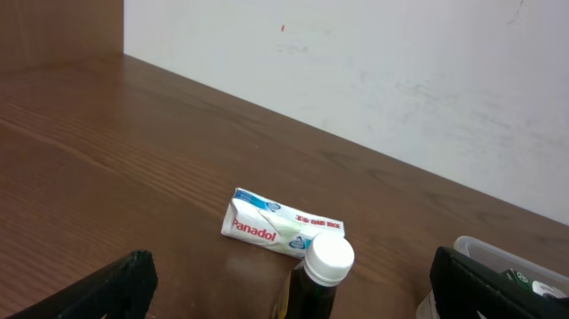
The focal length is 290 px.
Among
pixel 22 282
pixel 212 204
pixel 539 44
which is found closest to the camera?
pixel 22 282

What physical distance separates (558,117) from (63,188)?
0.75 metres

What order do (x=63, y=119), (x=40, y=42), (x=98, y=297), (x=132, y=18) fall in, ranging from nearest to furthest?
(x=98, y=297), (x=63, y=119), (x=40, y=42), (x=132, y=18)

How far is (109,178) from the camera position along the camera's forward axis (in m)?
0.34

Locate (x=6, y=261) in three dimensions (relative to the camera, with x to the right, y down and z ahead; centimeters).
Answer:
(-22.4, 8.2, 23.4)

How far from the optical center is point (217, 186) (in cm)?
38.4

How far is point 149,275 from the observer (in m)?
0.09

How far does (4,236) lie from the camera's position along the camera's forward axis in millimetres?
250

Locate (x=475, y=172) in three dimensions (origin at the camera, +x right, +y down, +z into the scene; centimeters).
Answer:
(38.7, 2.7, 58.1)

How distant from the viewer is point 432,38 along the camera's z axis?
1.647 feet

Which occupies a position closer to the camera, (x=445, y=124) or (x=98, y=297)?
(x=98, y=297)

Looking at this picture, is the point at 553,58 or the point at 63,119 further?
the point at 553,58

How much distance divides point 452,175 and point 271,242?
466mm

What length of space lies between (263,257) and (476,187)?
509 mm

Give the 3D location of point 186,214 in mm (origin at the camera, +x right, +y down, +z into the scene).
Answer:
(-111, 62, 329)

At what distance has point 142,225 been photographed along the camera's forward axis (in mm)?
300

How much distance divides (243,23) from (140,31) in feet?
0.83

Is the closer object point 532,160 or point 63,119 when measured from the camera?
point 63,119

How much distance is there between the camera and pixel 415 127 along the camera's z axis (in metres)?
0.57

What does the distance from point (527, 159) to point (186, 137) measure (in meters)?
0.62

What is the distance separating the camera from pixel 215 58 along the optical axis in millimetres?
632

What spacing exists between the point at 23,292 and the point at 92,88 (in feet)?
1.31

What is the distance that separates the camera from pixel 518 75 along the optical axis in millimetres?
489
